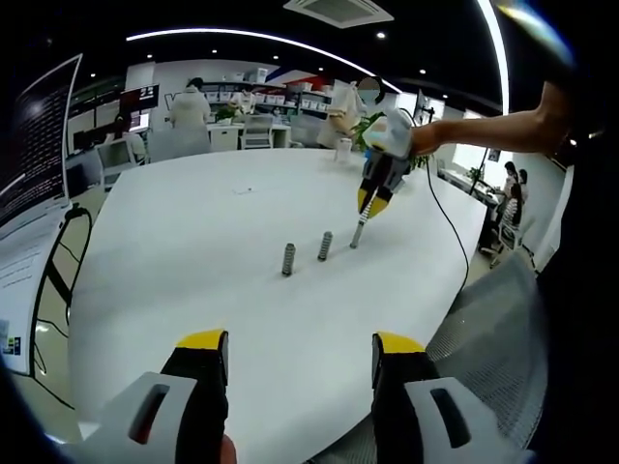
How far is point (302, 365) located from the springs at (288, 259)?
~0.155 metres

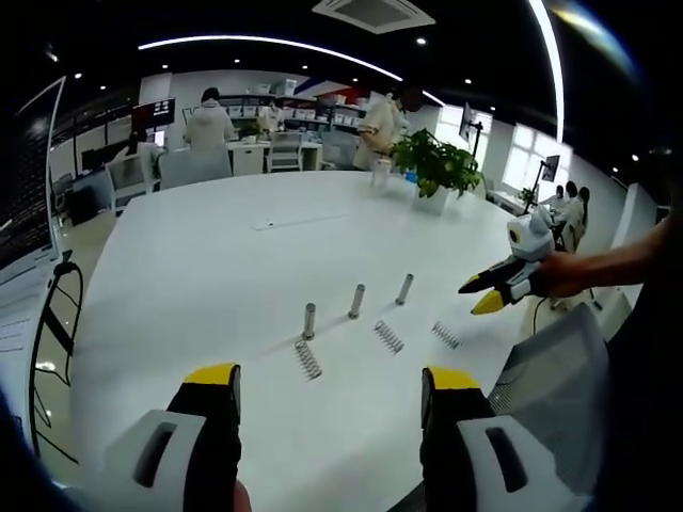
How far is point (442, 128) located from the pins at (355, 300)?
~6.390 metres

